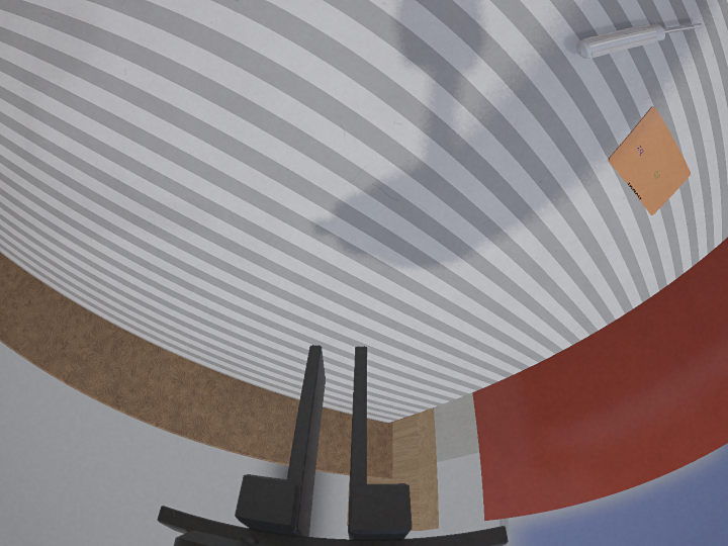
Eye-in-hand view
> How far in the gripper's pointing direction does the screwdriver lie beyond the fingertips? [cm]
5.6
> How far in the gripper's pointing direction does the card lie beyond the fingertips? [cm]
8.2
> How far in the gripper's pointing direction does pixel (x=642, y=284) lie beyond the fingertips? [cm]
11.4
